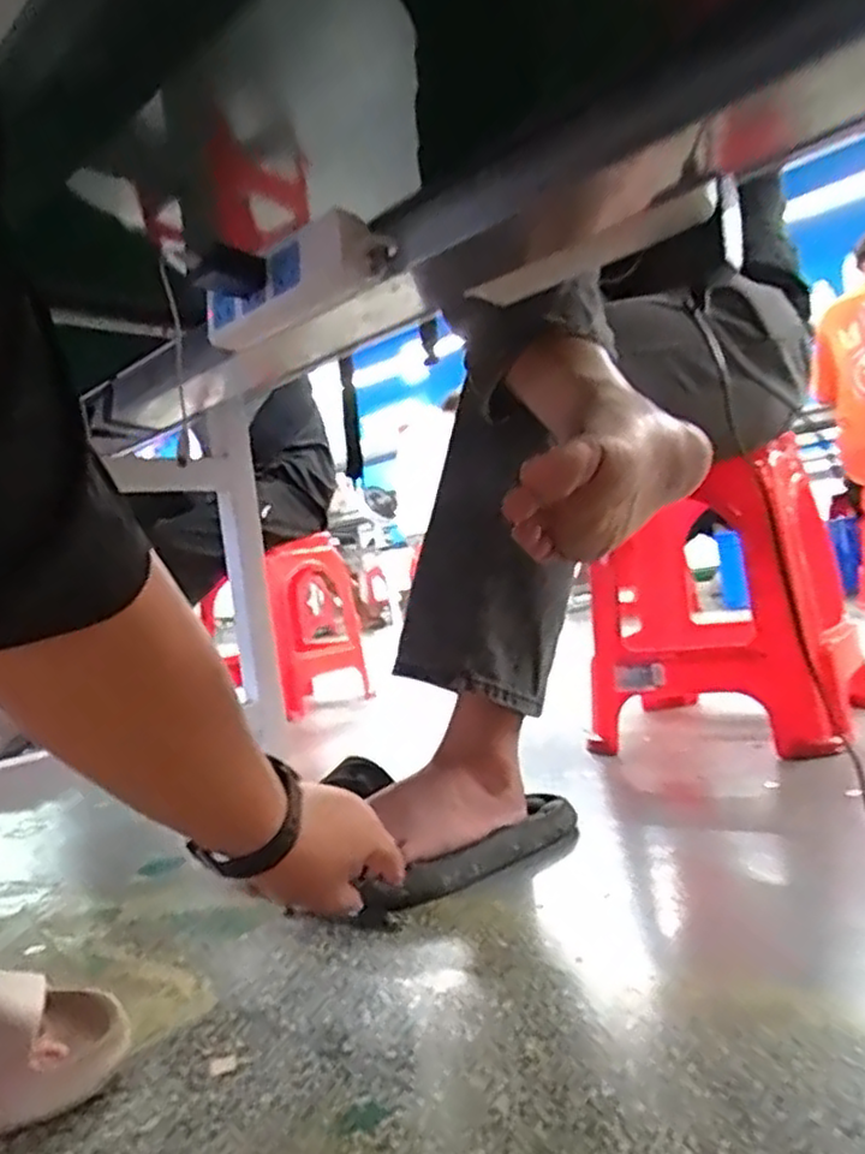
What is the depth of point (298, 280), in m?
0.585
